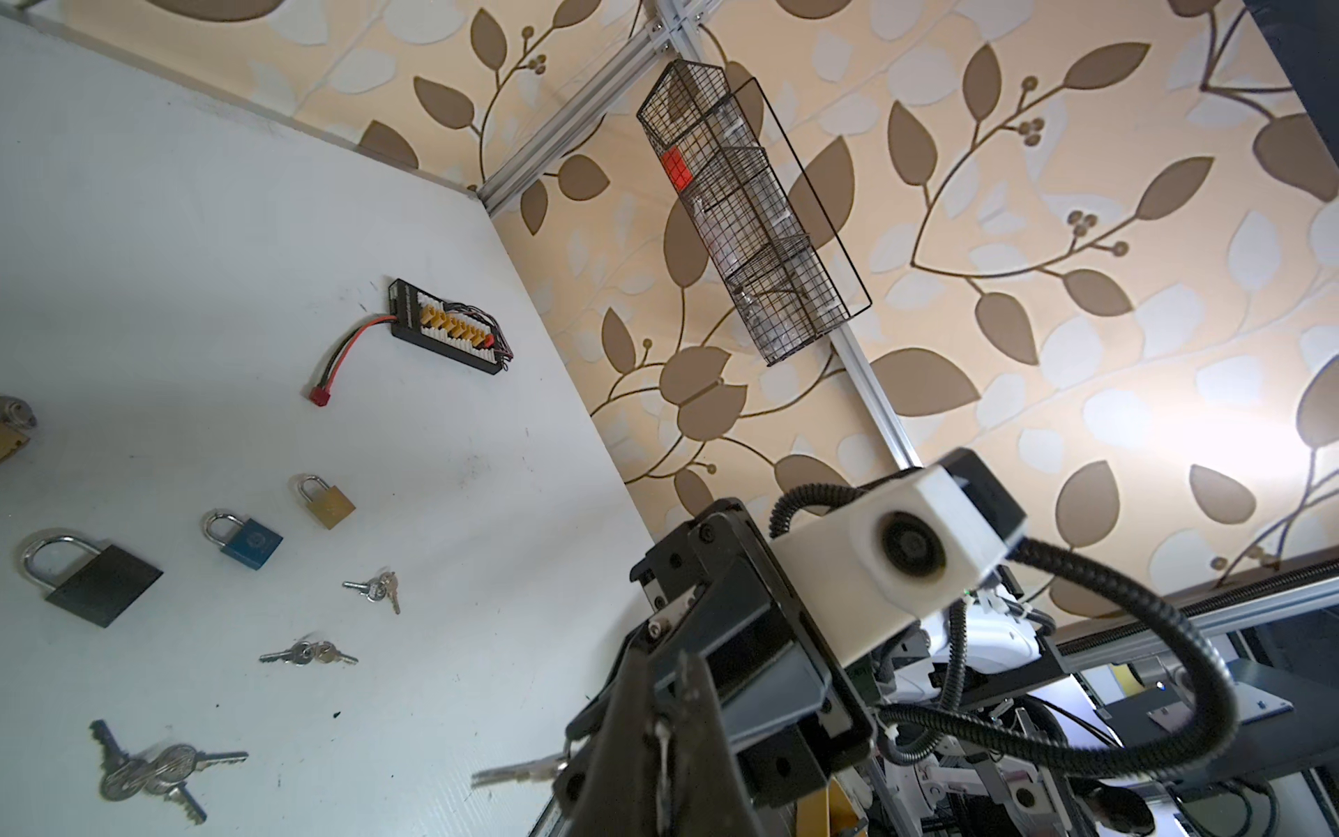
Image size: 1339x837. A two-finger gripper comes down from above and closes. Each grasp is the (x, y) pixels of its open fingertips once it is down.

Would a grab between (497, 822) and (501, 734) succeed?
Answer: Yes

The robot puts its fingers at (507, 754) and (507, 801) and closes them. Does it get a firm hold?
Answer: Yes

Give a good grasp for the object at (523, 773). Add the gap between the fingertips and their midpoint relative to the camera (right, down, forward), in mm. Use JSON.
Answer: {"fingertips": [[492, 804], [494, 757]], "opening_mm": 30, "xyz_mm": [-144, 278, 383]}

